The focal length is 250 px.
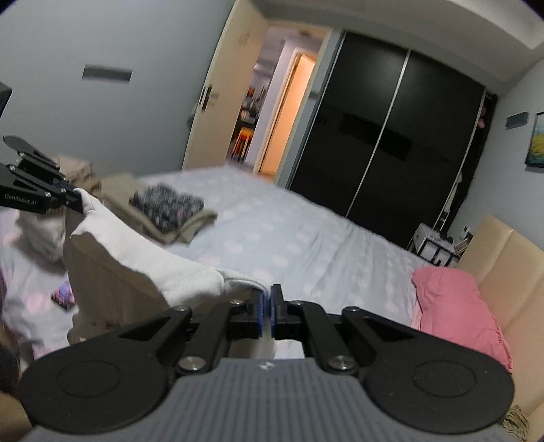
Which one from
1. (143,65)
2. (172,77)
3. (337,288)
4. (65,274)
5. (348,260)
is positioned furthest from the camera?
(172,77)

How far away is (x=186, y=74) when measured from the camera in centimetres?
192.7

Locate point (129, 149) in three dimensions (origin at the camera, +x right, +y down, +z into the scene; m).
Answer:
(-1.168, -0.667, 1.857)

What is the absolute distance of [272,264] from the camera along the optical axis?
0.940 m

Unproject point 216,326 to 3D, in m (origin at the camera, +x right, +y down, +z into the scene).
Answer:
(-0.016, 0.032, 0.077)

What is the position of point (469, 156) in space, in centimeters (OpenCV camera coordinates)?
(202.4, -71.9, 186.6)

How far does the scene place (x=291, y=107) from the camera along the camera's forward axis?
12.167ft

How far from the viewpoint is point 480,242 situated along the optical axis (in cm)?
122.0

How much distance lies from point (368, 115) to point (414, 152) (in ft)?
1.934

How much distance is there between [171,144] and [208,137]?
0.449 meters

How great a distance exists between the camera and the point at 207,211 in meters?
0.987

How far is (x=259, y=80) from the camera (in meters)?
3.893

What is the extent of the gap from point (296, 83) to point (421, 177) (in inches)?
98.82

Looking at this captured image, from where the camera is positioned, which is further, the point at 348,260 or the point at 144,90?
the point at 144,90

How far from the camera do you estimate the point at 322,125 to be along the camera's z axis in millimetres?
2475

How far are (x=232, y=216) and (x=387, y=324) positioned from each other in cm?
113.0

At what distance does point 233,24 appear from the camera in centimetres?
186.3

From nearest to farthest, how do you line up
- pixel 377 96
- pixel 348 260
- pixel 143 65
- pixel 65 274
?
pixel 65 274
pixel 348 260
pixel 143 65
pixel 377 96

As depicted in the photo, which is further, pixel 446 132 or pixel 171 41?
pixel 446 132

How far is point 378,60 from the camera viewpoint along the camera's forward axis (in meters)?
2.014

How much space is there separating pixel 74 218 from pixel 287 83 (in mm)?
4084

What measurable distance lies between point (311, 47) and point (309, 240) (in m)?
3.381

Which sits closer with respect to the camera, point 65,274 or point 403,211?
point 65,274
